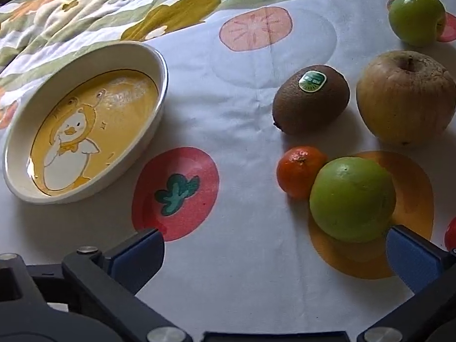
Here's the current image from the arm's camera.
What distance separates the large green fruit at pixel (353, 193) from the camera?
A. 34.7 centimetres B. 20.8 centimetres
B. 20.8 centimetres

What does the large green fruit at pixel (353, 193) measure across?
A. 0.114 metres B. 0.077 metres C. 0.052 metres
C. 0.052 metres

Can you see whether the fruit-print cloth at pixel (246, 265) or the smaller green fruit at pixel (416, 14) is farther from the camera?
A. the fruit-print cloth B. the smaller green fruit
B. the smaller green fruit

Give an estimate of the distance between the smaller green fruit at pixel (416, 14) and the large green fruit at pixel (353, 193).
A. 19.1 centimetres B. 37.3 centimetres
A. 19.1 centimetres

